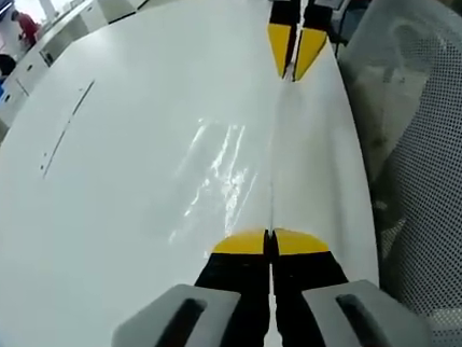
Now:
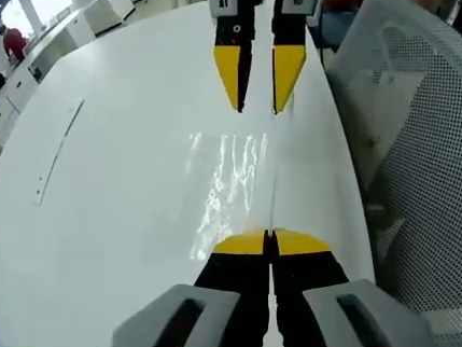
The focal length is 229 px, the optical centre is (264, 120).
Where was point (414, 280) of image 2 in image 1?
[414, 282]
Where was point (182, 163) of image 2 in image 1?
[188, 148]
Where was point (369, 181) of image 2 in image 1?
[376, 177]
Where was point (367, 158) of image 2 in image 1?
[374, 155]
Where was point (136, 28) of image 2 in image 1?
[151, 15]
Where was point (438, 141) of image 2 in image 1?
[447, 138]
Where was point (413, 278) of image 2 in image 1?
[413, 279]
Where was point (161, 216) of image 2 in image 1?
[162, 200]
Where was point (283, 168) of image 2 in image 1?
[289, 158]
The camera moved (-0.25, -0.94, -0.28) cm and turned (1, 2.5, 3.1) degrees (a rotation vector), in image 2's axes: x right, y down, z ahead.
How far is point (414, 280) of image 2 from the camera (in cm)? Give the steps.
In image 1: (414, 282)
Lens distortion: too large to triangulate
Depth ~ 14.3 cm
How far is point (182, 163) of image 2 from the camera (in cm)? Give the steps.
In image 1: (188, 148)
Lens distortion: too large to triangulate
Depth ~ 29.4 cm
